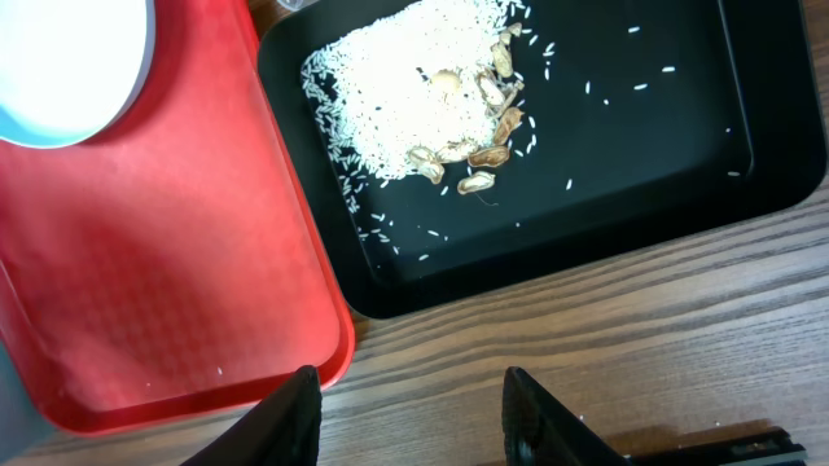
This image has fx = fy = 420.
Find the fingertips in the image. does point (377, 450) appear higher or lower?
lower
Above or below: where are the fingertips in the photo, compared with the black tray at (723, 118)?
below
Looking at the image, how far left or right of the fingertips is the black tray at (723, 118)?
18.3 cm right
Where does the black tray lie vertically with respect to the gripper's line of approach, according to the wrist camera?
3.0 cm up
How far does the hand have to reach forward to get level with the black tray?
18.0 cm
